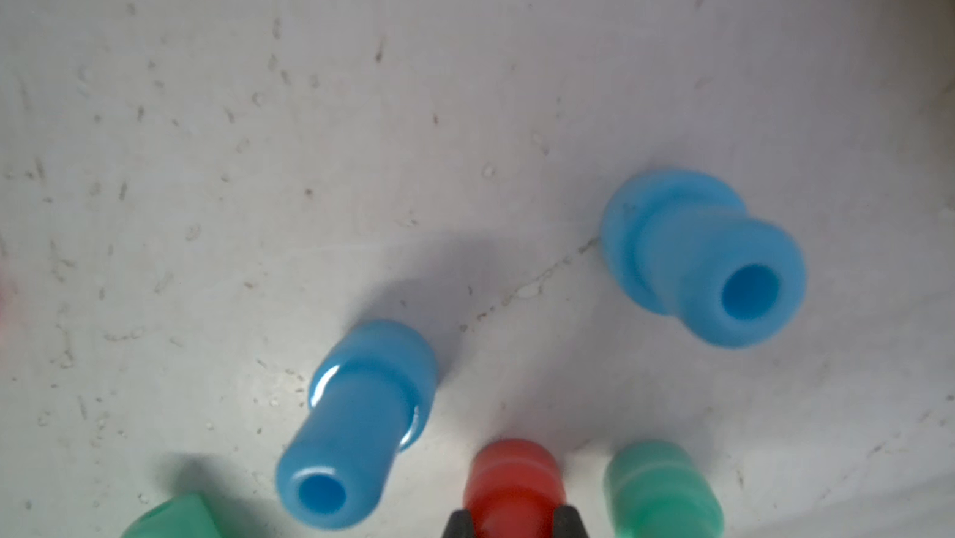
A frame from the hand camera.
Q: Keeping the red stamp at 512,478 visible while masking the blue stamp at 362,421, from which side of the image should a card slide in: right or left?
A: left
Q: In the camera image, is it false that the blue stamp at 362,421 isn't on the red stamp at 512,478's right?
A: no
